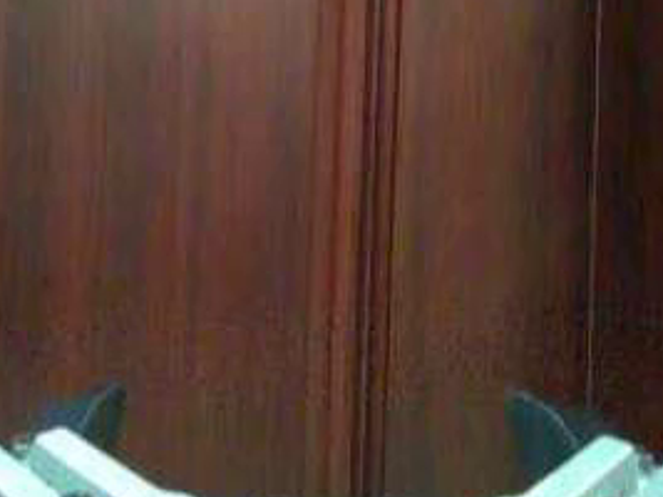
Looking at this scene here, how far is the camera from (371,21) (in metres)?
0.457

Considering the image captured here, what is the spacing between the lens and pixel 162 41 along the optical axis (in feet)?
1.451

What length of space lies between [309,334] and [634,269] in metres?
0.173

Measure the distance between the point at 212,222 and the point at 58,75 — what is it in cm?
10.5

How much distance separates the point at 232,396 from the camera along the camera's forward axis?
0.457m

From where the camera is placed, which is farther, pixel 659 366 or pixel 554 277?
pixel 554 277

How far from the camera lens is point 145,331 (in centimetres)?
44.9

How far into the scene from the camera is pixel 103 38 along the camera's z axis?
437mm

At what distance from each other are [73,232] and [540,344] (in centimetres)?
26.4

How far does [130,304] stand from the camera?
447mm

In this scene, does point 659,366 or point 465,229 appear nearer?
point 659,366

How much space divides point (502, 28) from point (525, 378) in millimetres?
148

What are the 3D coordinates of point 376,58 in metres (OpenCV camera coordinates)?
(0.025, -0.082, 0.458)

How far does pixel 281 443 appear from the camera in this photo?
1.515 ft

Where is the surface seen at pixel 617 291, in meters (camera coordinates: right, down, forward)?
(0.149, 0.016, 0.440)

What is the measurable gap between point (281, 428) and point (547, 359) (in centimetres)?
15.1

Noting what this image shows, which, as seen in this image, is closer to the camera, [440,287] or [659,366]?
[659,366]

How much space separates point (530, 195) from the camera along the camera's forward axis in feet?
1.535

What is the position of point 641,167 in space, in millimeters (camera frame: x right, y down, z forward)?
(156, -32, 419)

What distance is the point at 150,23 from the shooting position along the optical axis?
0.441m

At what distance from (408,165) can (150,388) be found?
6.77 inches
